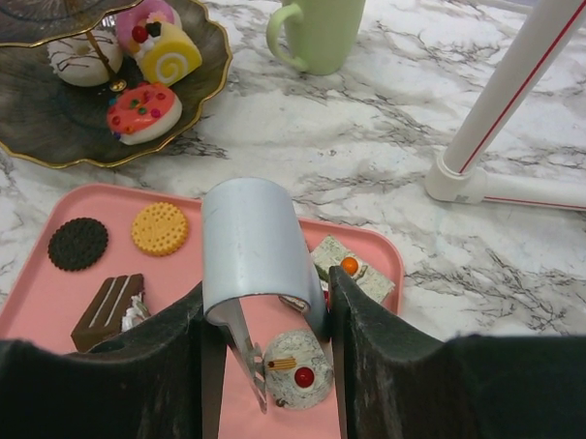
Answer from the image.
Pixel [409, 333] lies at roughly 0.080 metres from the camera.
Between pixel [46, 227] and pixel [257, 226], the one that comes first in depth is pixel [257, 226].
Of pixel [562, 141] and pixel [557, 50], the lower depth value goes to pixel [557, 50].
